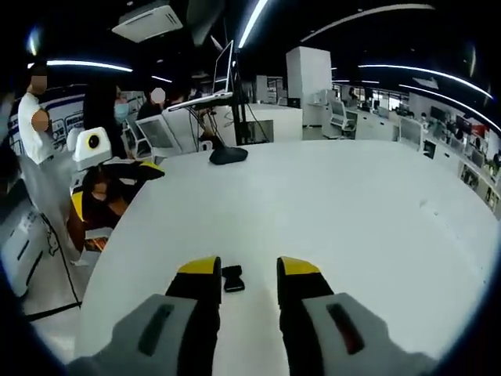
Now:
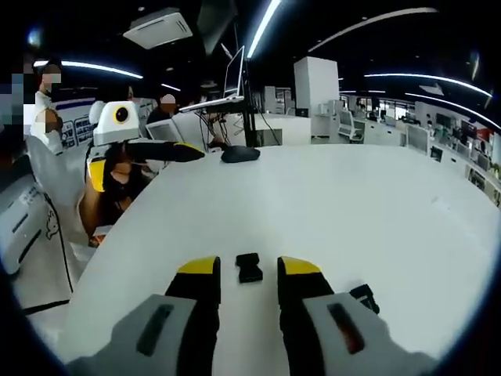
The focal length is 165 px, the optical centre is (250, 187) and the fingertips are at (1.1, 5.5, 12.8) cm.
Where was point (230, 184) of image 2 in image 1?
[220, 186]
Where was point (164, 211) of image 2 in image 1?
[159, 218]
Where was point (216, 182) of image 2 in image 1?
[207, 185]
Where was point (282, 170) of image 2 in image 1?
[271, 172]
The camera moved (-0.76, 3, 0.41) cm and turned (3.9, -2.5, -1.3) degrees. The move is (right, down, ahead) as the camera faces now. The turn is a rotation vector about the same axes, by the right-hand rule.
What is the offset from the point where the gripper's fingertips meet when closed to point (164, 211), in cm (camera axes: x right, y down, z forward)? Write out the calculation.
Match in image 1: (159, 218)
Lens distortion: too large to triangulate
Estimated depth ≈ 23.2 cm
Right of the camera ≈ -13.3 cm
Down from the camera ≈ 3.8 cm
Offset = (right, down, depth) - fingertips = (-13.3, 3.8, 23.2) - (1.1, 5.5, 12.8) = (-14.4, -1.7, 10.4) cm
Would the fingertips close on that exact spot? no
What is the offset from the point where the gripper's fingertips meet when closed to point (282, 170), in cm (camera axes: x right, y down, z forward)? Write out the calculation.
Match in image 1: (271, 172)
Lens distortion: small
With the camera's turn undone = (271, 172) rotated by (-3.9, 2.5, 1.3) degrees = (278, 184)
Shift in y = 184 - 170 = 14 px
Pixels from centre = 184 - 187 = -3 px
Depth = (focal length · move down - pixels from centre · move ahead) / shift = (165 · 3 - (-3) · 0.41) / 14 = (495 - (-1.23)) / 14 = 496.23 / 14 = 35.4 cm
Right of the camera = (x - centre x) · depth / focal length = (282 - 250) · 35.4 / 165 = 6.9 cm
Down from the camera = (y - centre y) · depth / focal length = (170 - 187) · 35.4 / 165 = -3.6 cm
Offset = (right, down, depth) - fingertips = (6.9, -3.6, 35.4) - (1.1, 5.5, 12.8) = (5.8, -9.1, 22.6) cm
Would the fingertips close on that exact spot? no
